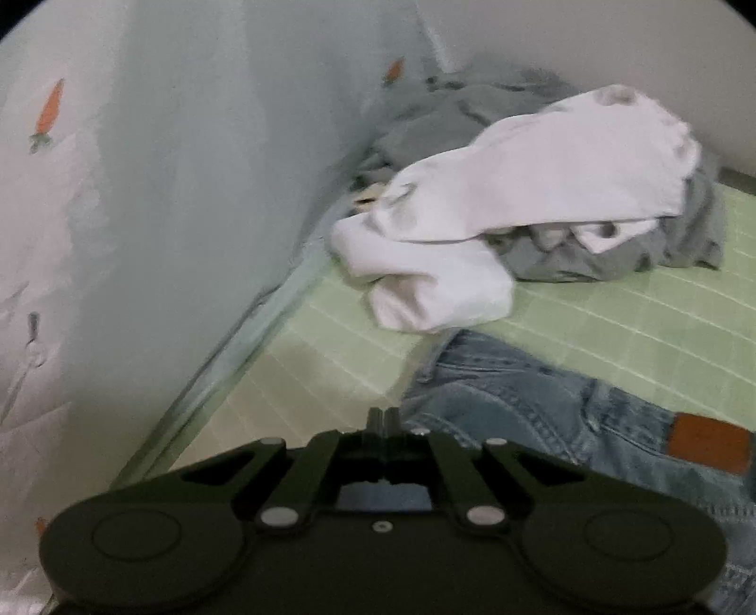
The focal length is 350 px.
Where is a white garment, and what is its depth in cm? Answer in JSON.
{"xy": [434, 287], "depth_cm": 28.3}
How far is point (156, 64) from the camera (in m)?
0.208
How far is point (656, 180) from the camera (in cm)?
23.2
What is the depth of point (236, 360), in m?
0.395
